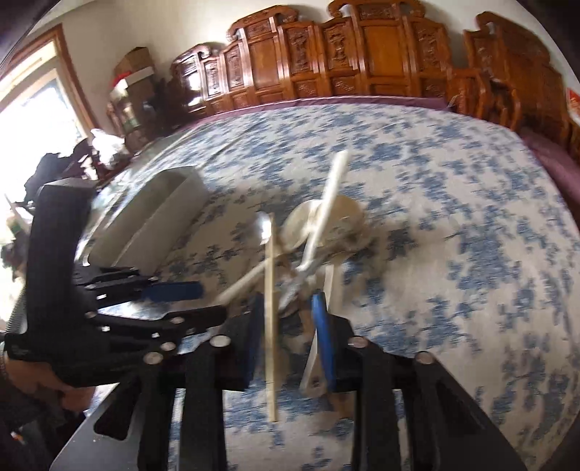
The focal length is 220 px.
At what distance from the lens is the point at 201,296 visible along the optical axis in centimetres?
20.1

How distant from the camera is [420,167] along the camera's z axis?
255 mm

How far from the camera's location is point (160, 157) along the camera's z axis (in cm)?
61.6

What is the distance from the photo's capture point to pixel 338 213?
0.196 meters

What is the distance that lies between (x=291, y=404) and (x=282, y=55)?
1482mm

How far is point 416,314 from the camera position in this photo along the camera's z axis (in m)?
0.144

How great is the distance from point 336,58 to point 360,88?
21.9 centimetres

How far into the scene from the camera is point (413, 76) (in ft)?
2.422

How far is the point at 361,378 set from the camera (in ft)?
0.199

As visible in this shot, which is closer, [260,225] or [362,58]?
[260,225]

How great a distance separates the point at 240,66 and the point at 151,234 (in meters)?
1.472

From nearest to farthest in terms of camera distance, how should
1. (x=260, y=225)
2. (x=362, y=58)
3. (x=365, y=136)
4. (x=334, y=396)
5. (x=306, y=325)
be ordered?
1. (x=334, y=396)
2. (x=306, y=325)
3. (x=260, y=225)
4. (x=365, y=136)
5. (x=362, y=58)

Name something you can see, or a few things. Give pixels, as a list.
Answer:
- pale chopstick (269, 326)

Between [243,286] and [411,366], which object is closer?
[411,366]

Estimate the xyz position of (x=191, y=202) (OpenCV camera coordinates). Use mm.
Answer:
(-135, -59, 286)

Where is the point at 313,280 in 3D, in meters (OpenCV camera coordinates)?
(0.020, 0.029, 0.178)

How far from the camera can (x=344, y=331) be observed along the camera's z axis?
0.087 m

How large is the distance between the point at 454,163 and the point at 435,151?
4.3cm
